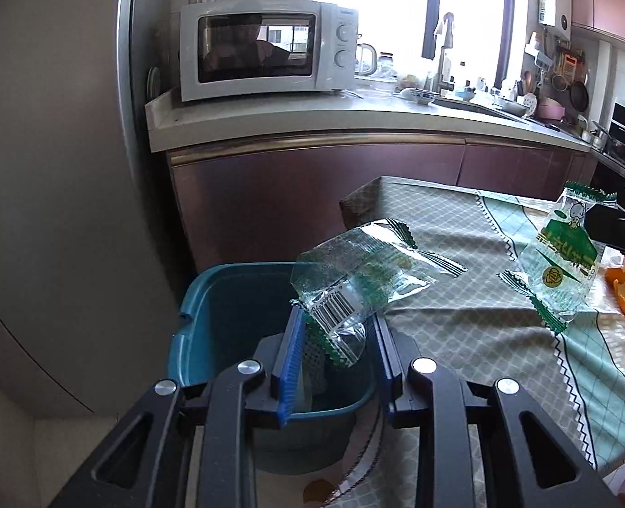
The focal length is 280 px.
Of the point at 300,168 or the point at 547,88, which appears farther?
the point at 547,88

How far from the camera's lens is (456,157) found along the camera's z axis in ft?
2.153

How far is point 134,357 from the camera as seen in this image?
0.543 meters

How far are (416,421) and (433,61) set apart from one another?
52.92 inches

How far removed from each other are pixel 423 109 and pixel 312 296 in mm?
652

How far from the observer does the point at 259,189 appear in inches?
20.87

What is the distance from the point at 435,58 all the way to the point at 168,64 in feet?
3.609

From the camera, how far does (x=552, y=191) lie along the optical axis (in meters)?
1.029

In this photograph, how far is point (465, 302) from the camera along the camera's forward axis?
0.227 m

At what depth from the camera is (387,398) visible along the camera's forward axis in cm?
7.3

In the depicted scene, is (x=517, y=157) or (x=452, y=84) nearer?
(x=517, y=157)

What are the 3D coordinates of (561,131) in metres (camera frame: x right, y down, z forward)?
(1.525, -0.750, 1.098)

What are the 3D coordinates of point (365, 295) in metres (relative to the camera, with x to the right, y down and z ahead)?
(0.023, 0.018, 0.123)

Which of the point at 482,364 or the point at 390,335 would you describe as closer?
the point at 390,335

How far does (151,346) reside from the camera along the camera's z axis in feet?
1.781

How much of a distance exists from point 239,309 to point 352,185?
0.376m

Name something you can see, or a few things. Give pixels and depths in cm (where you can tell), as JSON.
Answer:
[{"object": "teal trash bin", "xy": [221, 307], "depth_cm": 34.0}, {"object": "microwave", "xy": [267, 52], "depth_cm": 53.1}, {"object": "clear green-edged plastic wrapper", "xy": [364, 276]}]

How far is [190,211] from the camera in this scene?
1.663ft
